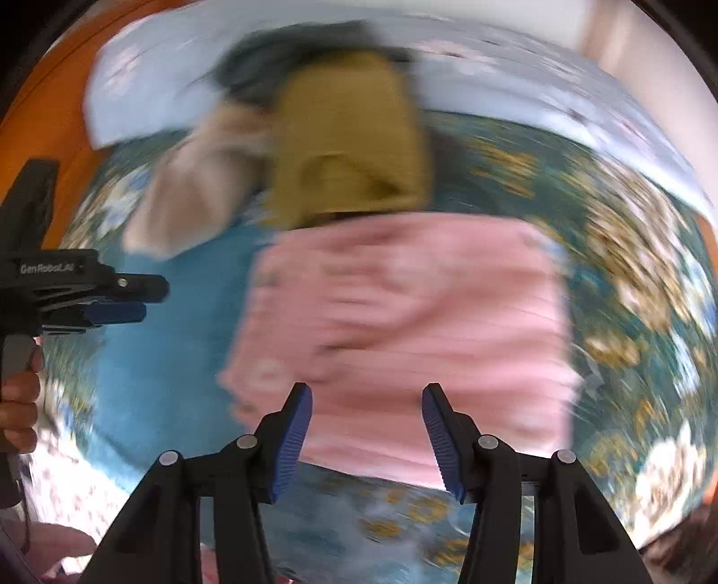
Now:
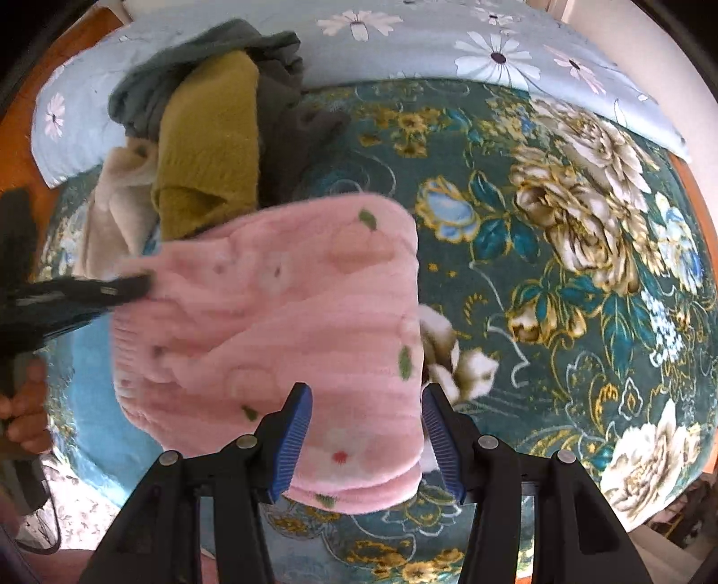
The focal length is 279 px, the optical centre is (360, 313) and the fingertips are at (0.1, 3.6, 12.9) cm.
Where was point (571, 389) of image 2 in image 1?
[625, 403]
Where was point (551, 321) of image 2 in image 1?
[616, 348]
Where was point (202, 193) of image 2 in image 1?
[377, 177]
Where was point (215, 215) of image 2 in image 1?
[391, 204]
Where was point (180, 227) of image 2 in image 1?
[342, 206]
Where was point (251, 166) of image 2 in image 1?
[428, 165]
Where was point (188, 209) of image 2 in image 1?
[360, 189]
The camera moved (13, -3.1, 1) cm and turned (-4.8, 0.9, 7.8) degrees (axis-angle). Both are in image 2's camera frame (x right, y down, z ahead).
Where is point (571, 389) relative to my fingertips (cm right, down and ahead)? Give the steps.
In image 1: (625, 403)
Lens distortion: too large to triangulate
Depth by eye ~ 22.7 cm
Right of the camera ~ 22.7 cm
Down from the camera ~ 8.1 cm
Offset = (right, down, depth) - fingertips = (22.7, 8.1, 22.7) - (0.1, 3.6, 12.9) = (22.6, 4.5, 9.8) cm
If I closed now, would that point be between the fingertips? no
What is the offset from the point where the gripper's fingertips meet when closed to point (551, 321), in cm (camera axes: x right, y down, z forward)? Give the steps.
In image 1: (616, 348)
Lens distortion: too large to triangulate
Depth by eye ~ 24.2 cm
Right of the camera ~ 20.1 cm
Down from the camera ~ 0.8 cm
Offset = (right, down, depth) - fingertips = (20.1, 0.8, 24.2) - (0.1, 3.6, 12.9) = (20.0, -2.8, 11.3) cm
If I closed now, would that point be between the fingertips? no
